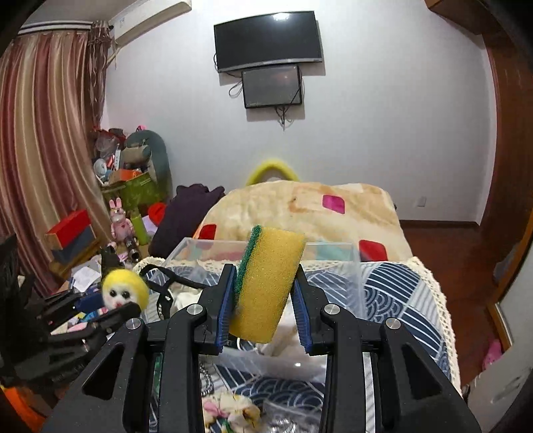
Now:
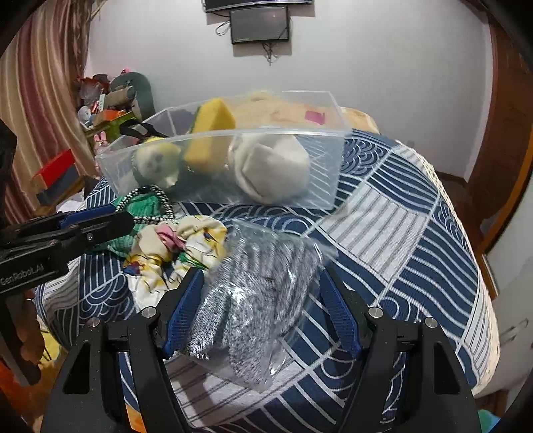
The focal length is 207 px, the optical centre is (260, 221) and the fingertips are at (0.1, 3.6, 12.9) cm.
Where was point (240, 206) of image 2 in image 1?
[268, 379]
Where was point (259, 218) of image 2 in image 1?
[283, 393]
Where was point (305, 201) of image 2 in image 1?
[323, 376]
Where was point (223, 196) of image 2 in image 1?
[253, 367]
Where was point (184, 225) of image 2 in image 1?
[226, 405]
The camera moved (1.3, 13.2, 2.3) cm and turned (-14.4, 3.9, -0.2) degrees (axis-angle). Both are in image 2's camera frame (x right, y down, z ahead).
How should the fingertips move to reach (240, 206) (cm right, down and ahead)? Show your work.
Match in image 1: (268, 379)
Lens distortion: too large to triangulate
Depth ≈ 18.6 cm
Right of the camera = (x - centre x) × depth / focal length = (240 - 260) × 18.6 / 207 = -1.8 cm
Down from the camera = (y - centre y) × depth / focal length = (206 - 221) × 18.6 / 207 = -1.3 cm
Offset = (right, down, depth) - fingertips = (-1.8, -1.3, 18.6) - (0.1, 3.6, 12.9) = (-1.9, -4.9, 5.7) cm
Is that point where the fingertips would close? no
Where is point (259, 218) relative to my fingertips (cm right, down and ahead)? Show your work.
Match in image 1: (283, 393)
Lens distortion: too large to triangulate
Depth ≈ 17.0 cm
Right of the camera = (x - centre x) × depth / focal length = (259 - 260) × 17.0 / 207 = -0.1 cm
Down from the camera = (y - centre y) × depth / focal length = (218 - 221) × 17.0 / 207 = -0.2 cm
Offset = (right, down, depth) - fingertips = (-0.1, -0.2, 17.0) - (0.1, 3.6, 12.9) = (-0.2, -3.8, 4.1) cm
Is that point where the fingertips would close? no
